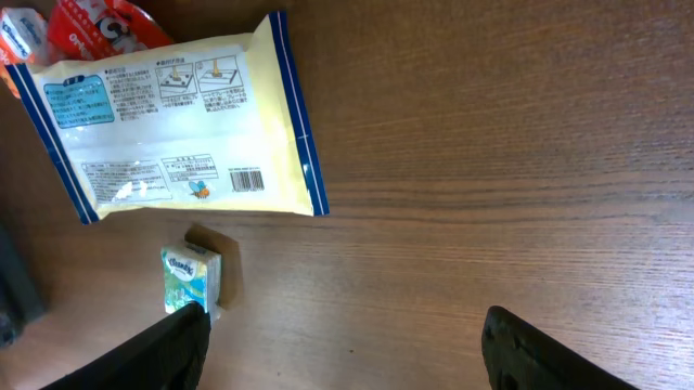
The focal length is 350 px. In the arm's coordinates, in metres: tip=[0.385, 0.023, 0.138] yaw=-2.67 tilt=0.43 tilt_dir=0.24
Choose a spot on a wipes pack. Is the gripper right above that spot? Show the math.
Wipes pack: at (171, 122)
Going straight down, the gripper lands at: (440, 180)
Error right in the image ≈ -0.178 m
Error up in the image ≈ 0.031 m
Image right, in the arm's axes = (cos(yaw), sin(yaw)) = (cos(-2.67), sin(-2.67)) = (-0.891, -0.454)
Image up, in the arm's axes = (-sin(yaw), cos(yaw)) = (0.454, -0.891)
Move = error right × image right + error up × image up = -0.178 × (-0.891, -0.454) + 0.031 × (0.454, -0.891) = (0.173, 0.053) m
Target = tip + move = (0.385, 0.023) + (0.173, 0.053) = (0.558, 0.076) m
Distance to move = √(0.173² + 0.053²) = 0.181 m
Lined up (within 0.02 m)? 0.181 ≥ 0.02, so no
